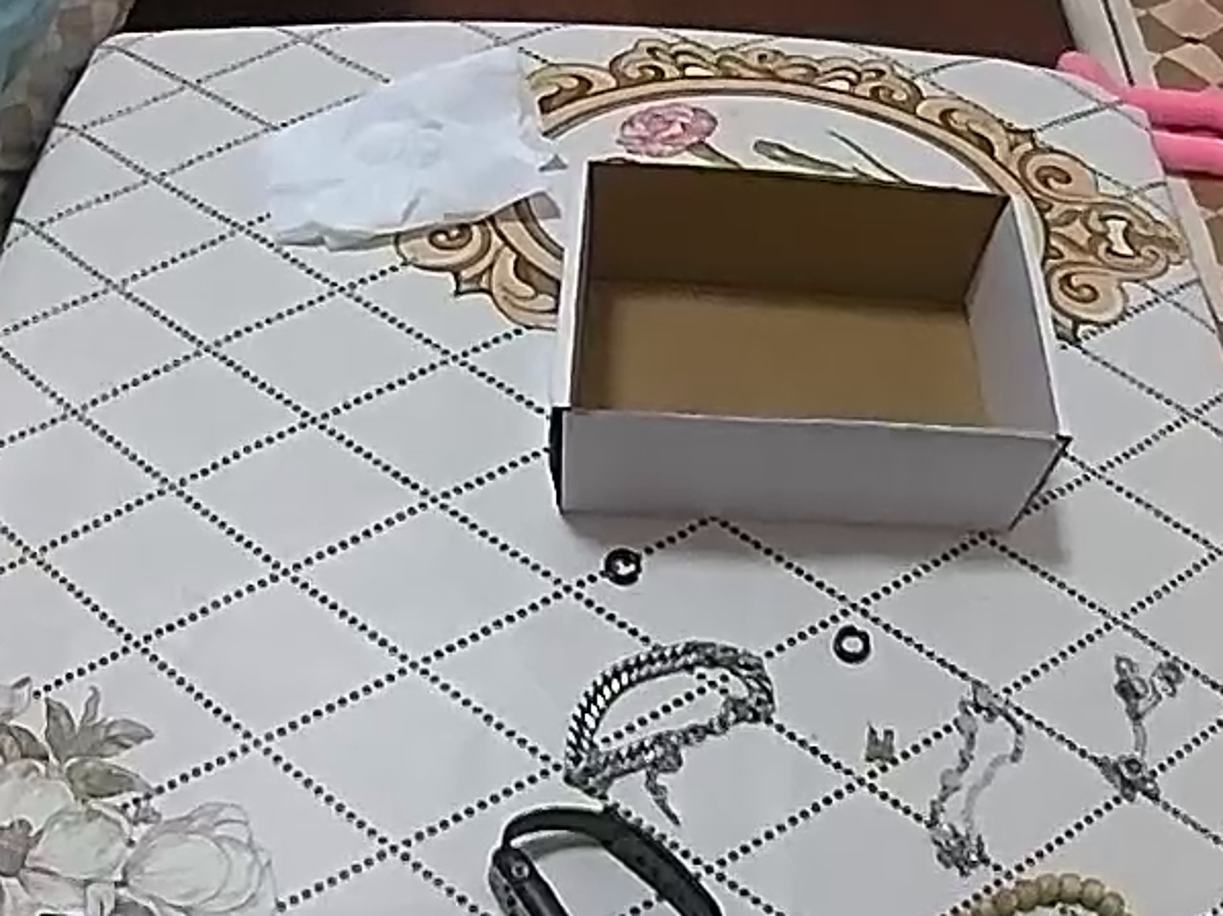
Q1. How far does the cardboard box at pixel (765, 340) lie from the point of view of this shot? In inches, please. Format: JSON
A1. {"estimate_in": 20.1}

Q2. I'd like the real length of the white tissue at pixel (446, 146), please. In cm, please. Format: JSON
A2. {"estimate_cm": 13.0}

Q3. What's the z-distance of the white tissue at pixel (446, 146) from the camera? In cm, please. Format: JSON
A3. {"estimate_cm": 54.7}

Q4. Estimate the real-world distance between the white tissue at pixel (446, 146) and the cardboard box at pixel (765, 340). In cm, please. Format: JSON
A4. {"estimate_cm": 17.4}

